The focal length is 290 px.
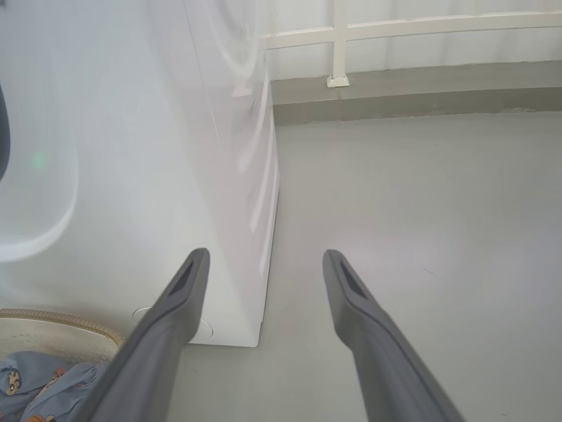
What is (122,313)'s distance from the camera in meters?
0.352

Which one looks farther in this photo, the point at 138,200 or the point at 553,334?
the point at 553,334

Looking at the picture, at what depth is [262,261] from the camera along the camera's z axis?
46.2 cm

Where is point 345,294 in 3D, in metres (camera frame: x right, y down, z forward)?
(0.019, 0.024, 0.083)

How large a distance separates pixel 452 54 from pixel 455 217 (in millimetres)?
747

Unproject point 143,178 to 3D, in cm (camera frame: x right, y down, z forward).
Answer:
(-10.3, -2.5, 21.1)

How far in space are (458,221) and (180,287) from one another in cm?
63.4

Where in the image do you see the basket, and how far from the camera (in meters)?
(29, 320), 0.331 meters

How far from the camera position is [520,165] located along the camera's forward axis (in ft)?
2.329

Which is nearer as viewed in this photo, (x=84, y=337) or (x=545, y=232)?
(x=84, y=337)

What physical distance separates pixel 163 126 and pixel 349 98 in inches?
34.18

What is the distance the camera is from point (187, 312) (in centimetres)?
7.5

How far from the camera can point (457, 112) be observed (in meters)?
0.937

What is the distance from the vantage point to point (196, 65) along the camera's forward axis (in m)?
0.210

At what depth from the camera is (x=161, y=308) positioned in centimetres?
7.3

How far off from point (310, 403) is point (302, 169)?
0.571 m

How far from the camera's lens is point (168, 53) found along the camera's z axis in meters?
0.171

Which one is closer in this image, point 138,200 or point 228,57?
point 138,200
